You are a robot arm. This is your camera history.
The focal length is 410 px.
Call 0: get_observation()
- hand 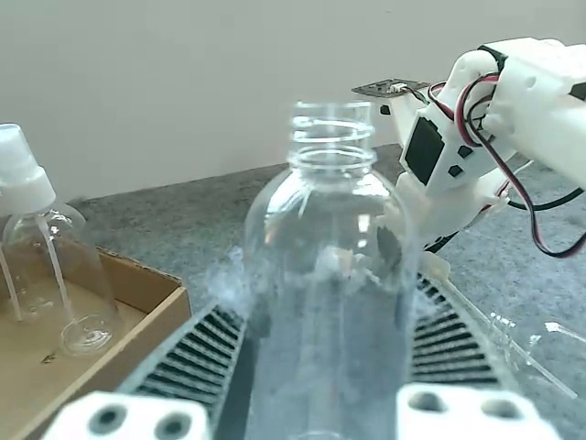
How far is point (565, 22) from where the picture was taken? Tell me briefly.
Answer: The depth of point (565, 22) is 20.6 in.
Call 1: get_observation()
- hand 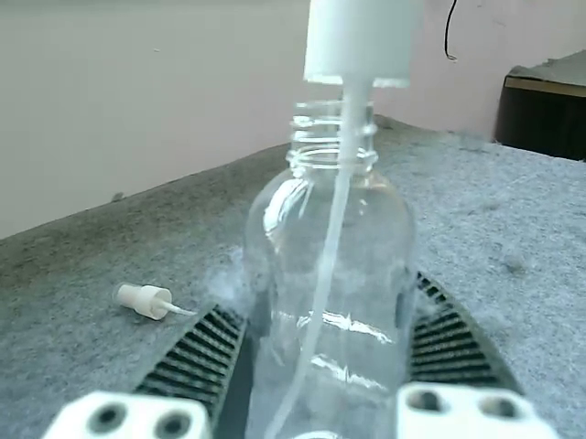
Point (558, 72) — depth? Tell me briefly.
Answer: Relative to the camera, point (558, 72) sits at a depth of 42.9 in.
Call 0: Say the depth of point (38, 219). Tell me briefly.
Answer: Point (38, 219) appears at a camera distance of 8.5 in.
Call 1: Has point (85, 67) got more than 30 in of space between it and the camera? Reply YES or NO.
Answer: NO
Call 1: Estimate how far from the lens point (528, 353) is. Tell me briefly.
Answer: The depth of point (528, 353) is 10.4 in.
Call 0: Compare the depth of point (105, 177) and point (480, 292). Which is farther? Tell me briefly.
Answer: As for point (105, 177) and point (480, 292), the farther away is point (105, 177).
